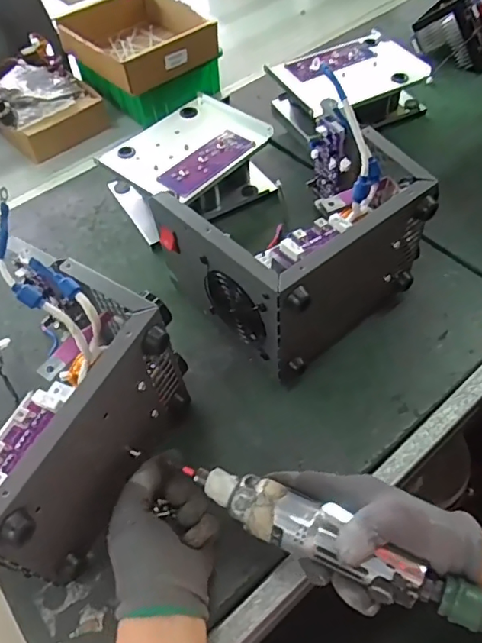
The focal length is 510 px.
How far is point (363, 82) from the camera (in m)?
0.75
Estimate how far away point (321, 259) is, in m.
0.47
